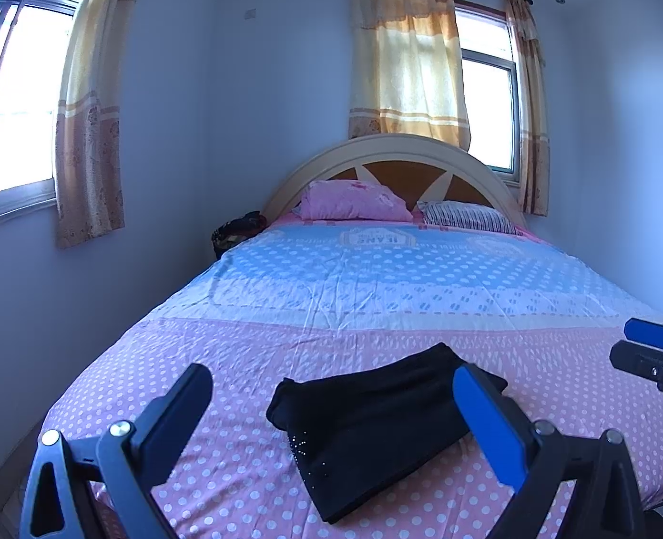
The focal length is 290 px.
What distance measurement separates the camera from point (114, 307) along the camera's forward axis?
1085mm

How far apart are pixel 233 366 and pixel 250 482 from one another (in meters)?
0.21

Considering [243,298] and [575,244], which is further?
[575,244]

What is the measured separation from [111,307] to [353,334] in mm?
1185

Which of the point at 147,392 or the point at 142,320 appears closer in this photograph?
the point at 147,392

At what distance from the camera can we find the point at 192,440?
27.3 centimetres

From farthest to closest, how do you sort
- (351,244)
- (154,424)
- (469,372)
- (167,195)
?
(167,195) → (351,244) → (469,372) → (154,424)

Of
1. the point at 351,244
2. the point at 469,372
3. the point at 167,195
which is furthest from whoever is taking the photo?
the point at 167,195

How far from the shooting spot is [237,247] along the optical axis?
1120 millimetres

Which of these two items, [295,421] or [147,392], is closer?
[295,421]

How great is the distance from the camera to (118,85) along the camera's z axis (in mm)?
875

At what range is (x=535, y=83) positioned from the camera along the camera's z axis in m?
1.45

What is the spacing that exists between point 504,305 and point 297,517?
0.64 m

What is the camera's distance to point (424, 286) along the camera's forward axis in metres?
0.72

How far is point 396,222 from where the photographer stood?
4.969ft

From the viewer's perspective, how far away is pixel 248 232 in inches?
67.50

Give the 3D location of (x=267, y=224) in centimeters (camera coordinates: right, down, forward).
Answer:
(-45.1, -31.5, 200.5)

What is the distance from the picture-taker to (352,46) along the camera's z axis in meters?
1.58

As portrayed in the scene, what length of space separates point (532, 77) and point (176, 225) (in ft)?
9.11

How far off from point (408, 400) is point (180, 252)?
176.0cm

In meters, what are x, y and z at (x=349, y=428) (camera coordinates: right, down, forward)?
(0.020, 0.169, 0.278)

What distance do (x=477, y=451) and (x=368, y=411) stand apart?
0.470 ft

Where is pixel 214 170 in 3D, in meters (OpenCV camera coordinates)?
(-0.869, -0.752, 1.976)
